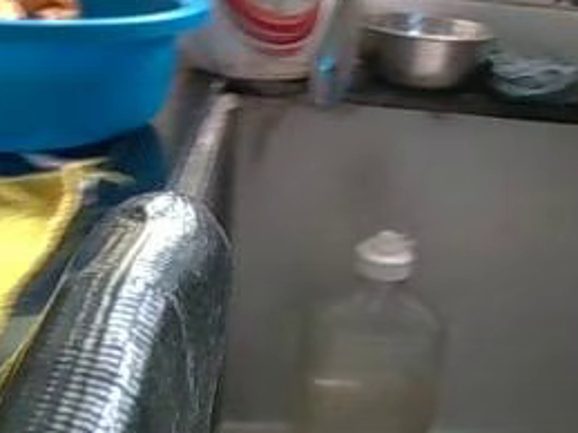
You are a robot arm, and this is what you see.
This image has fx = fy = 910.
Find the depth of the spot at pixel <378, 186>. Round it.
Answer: 0.52 m
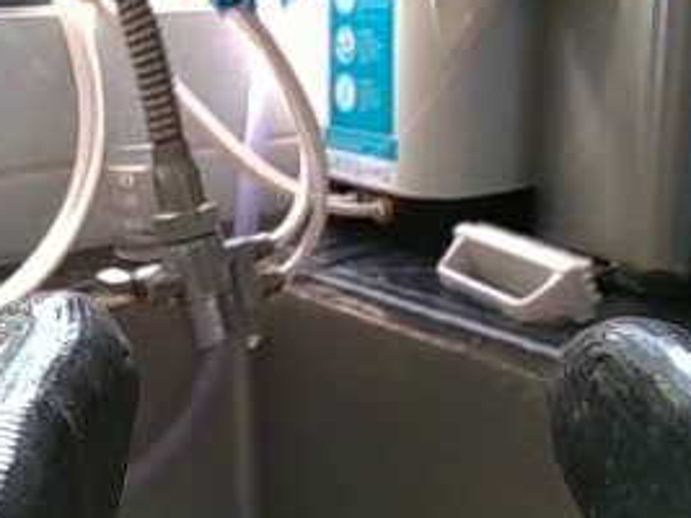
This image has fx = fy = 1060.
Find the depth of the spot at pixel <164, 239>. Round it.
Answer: 0.39 m
